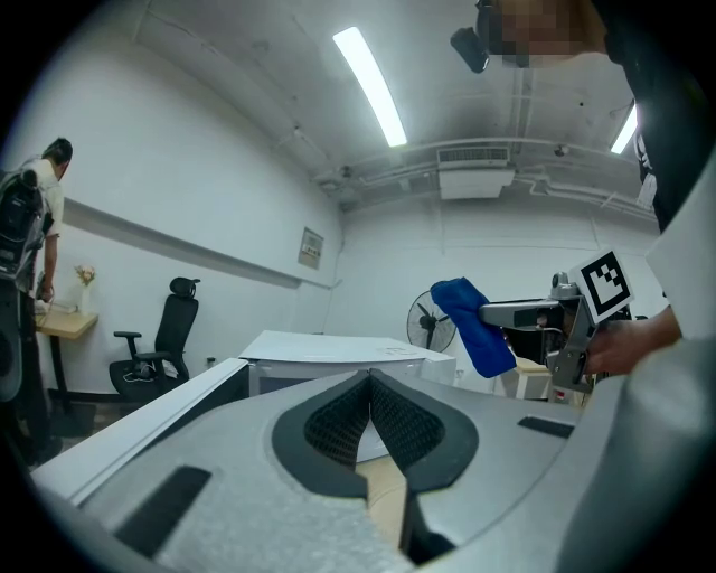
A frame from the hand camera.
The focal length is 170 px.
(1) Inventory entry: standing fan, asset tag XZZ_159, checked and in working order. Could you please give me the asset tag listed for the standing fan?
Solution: XZZ_159
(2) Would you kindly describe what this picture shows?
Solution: A fisheye view past a gripper's dark jaws shows a white-walled room where a hand-held gripper with a black-and-white marker holds a blue cloth, with a person, an office chair and a fan in the background.
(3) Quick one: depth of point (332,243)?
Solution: ~9.7 ft
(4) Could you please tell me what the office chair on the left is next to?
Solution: The office chair is next to a wooden-topped table.
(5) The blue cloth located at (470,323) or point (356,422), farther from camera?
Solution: the blue cloth located at (470,323)
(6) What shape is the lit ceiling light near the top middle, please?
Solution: A long, narrow rectangle
